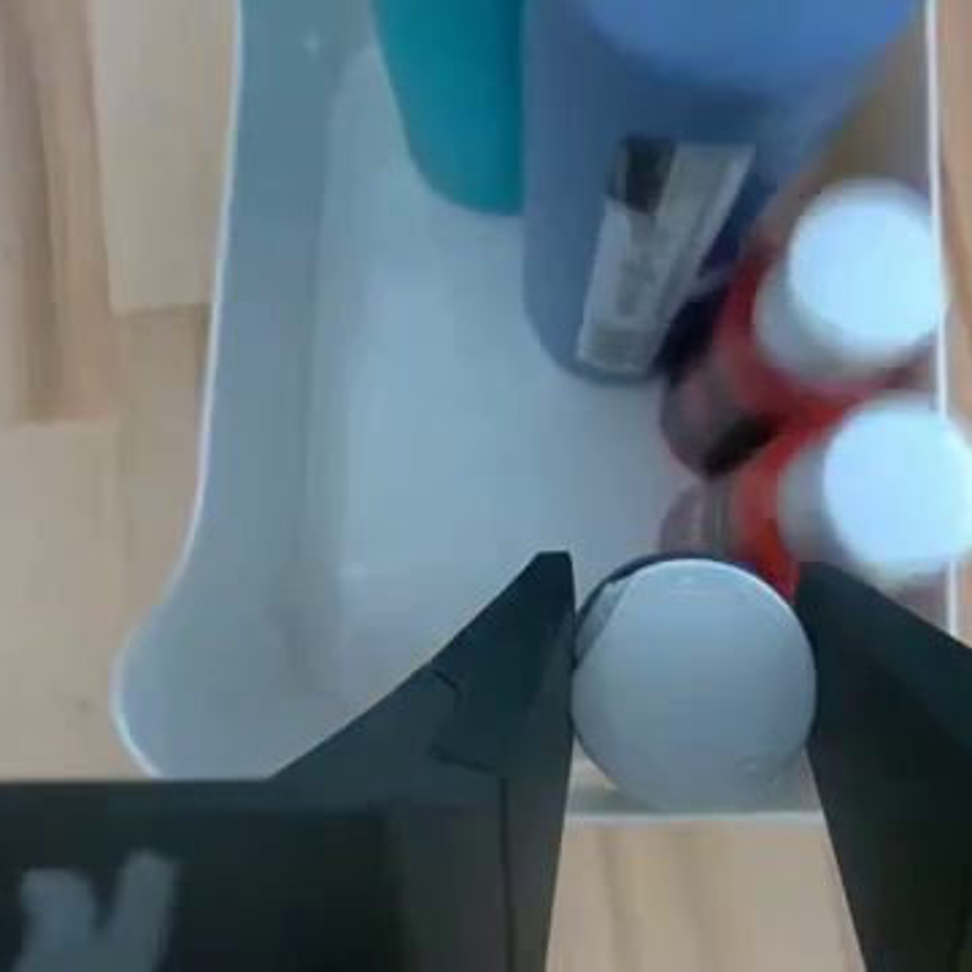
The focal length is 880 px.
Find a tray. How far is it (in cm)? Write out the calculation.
Pixel: (414, 457)
Endpoints: (209, 380), (679, 468)
Size in pixels = sqrt((679 - 209)**2 + (468 - 380)**2) = 478 px
Physical size ~ 11.3 cm
Distance from the camera = focal length * physical size / size in pixels = 880 * 11.3 / 478 = 20.8 cm
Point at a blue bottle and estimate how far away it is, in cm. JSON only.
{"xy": [689, 93], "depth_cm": 9.9}
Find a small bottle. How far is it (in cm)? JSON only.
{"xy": [832, 314], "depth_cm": 12.6}
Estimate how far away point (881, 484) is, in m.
0.128
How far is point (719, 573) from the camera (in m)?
0.094
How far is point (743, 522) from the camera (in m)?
0.153
